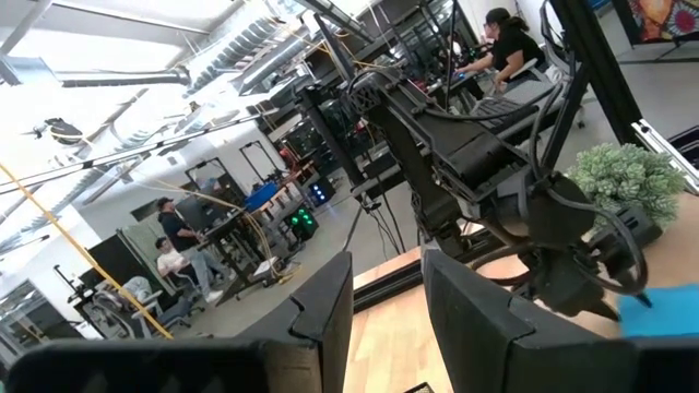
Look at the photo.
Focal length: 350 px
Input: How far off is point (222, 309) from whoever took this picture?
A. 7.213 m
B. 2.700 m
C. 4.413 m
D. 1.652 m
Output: C
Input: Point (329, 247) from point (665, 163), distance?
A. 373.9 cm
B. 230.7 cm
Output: A
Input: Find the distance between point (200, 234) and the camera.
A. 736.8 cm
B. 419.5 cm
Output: B
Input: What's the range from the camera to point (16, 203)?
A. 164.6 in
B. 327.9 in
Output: A
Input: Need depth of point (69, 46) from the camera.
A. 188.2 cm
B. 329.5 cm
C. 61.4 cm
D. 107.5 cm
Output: B
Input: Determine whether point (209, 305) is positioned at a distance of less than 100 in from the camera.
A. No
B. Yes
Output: A
